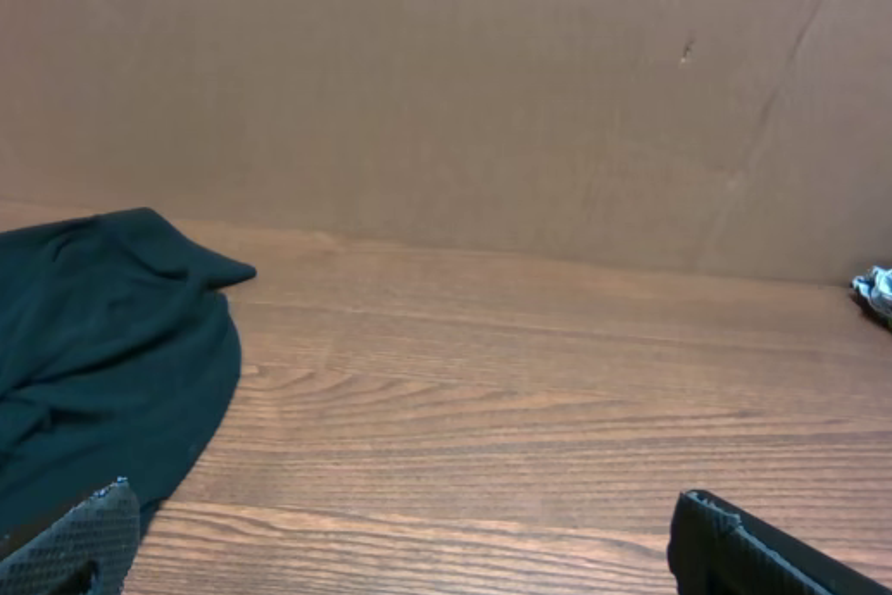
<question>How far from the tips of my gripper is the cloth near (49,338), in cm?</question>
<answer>Roughly 36.8 cm.</answer>
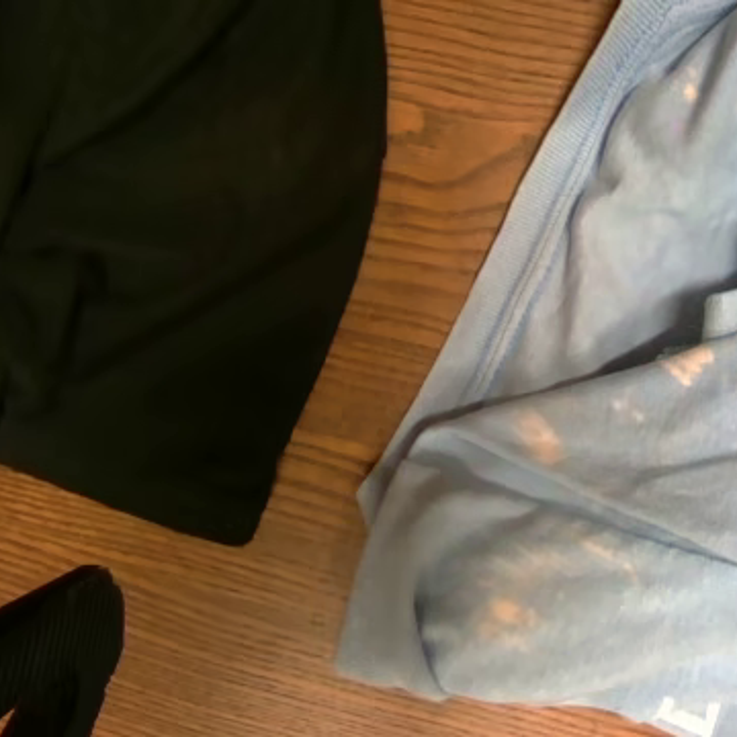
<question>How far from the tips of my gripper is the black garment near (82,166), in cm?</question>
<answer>Roughly 21.3 cm.</answer>
